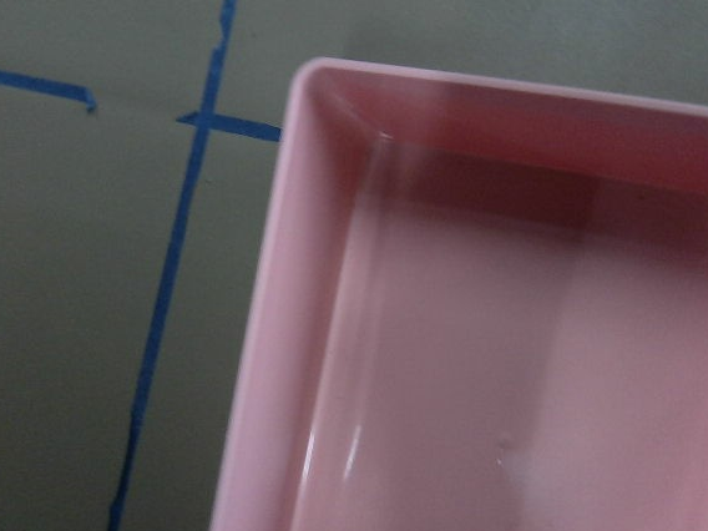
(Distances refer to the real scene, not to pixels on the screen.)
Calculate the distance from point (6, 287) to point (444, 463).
It's about 0.321 m.
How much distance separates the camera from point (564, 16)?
0.325 m, roughly.
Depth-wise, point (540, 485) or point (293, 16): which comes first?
Point (540, 485) is nearer the lens.
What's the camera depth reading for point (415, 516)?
It's 0.333 m away.
